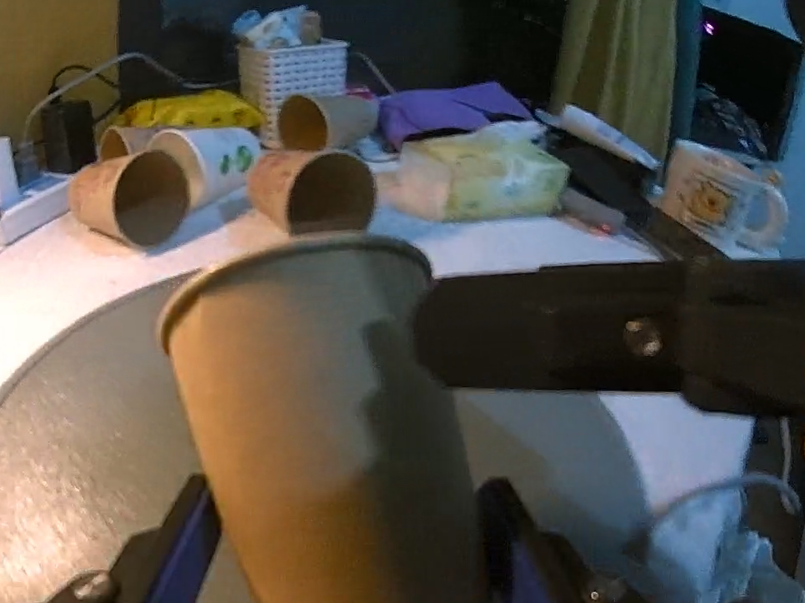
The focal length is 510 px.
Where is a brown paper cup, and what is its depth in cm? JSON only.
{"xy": [332, 455], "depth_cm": 9.0}
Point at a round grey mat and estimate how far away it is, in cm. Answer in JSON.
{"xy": [56, 455], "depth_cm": 19.8}
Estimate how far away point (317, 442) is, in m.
0.09
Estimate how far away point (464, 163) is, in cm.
36.6
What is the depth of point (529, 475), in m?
0.20
